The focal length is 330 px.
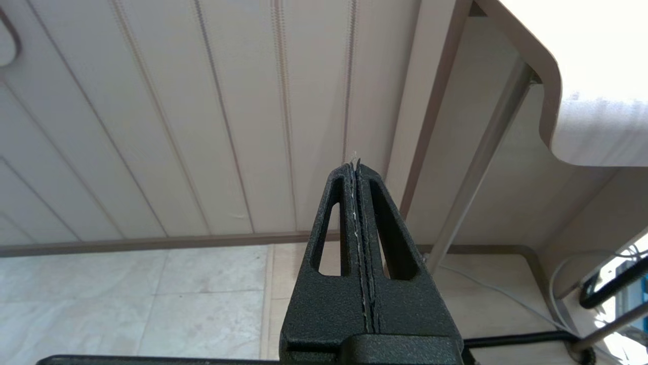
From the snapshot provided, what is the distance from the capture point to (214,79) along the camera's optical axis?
602mm

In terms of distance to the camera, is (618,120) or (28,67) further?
(28,67)

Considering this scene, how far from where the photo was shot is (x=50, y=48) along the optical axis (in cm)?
54.7

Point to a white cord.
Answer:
(507,293)

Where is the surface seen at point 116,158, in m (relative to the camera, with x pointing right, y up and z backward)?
(-0.465, 0.067, -0.724)

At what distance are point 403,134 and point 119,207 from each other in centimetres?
72.0

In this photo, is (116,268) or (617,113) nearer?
(617,113)

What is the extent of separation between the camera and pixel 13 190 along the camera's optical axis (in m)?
0.782

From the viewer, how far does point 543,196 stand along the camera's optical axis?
2.675 feet

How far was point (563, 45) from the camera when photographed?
0.781 feet

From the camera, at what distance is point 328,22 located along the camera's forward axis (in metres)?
0.540

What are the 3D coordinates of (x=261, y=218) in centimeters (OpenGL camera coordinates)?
(-17.7, -8.0, -89.9)

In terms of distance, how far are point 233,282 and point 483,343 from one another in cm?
65.4

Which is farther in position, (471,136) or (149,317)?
(149,317)

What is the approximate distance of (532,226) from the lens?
0.911 metres

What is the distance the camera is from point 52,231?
895mm

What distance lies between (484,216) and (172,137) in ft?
2.573

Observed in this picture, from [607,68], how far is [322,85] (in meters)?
0.457
